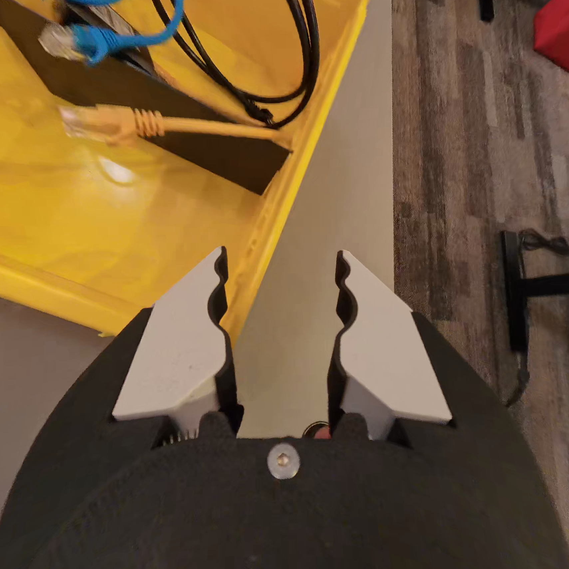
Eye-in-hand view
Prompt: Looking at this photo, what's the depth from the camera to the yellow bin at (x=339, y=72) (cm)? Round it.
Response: About 17 cm

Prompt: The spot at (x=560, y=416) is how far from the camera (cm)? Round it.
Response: About 126 cm

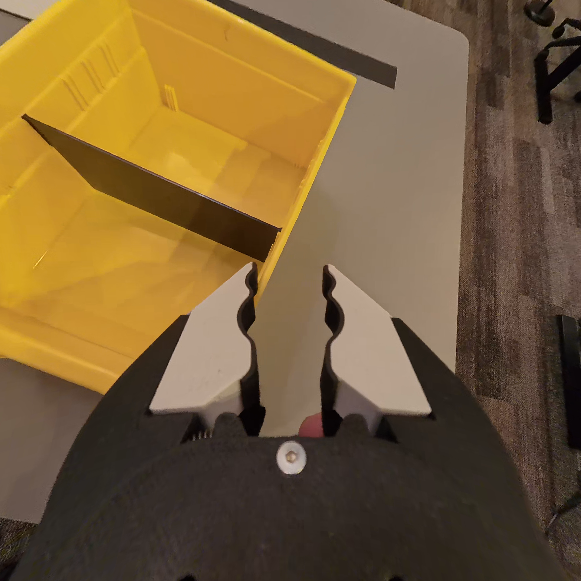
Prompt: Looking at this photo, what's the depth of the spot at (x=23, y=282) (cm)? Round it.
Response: About 21 cm

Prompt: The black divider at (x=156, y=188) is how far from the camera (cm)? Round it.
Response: About 19 cm

